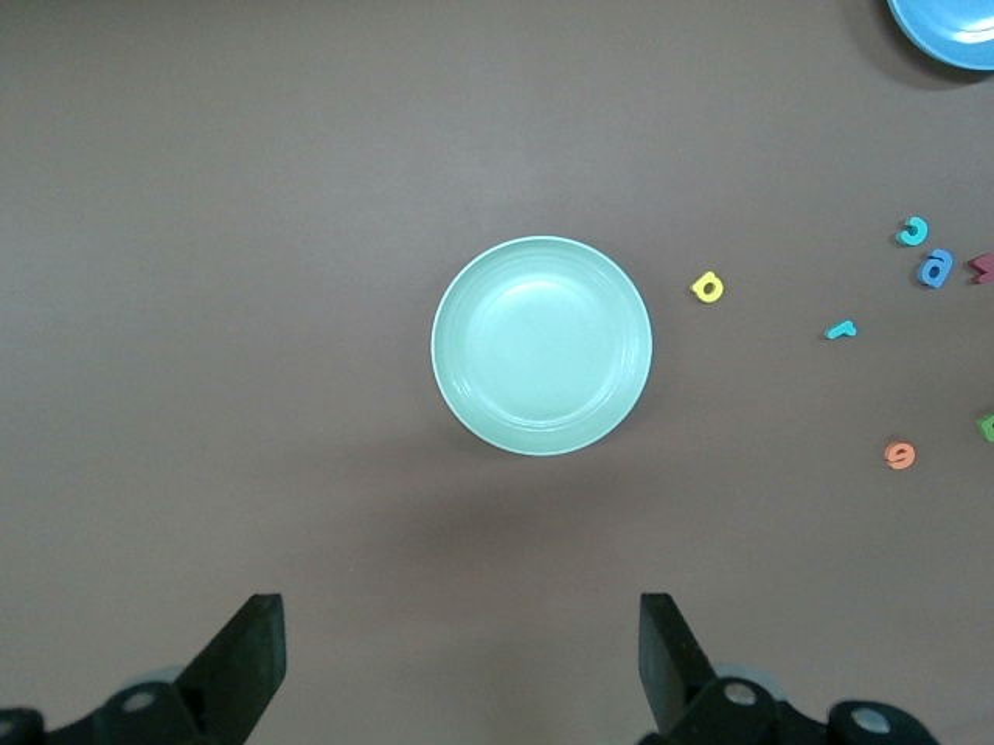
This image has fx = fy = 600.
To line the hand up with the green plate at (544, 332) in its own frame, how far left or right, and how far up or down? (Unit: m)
Right: 0.049 m and up: 0.070 m.
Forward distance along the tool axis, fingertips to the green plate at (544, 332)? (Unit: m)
~0.399 m.
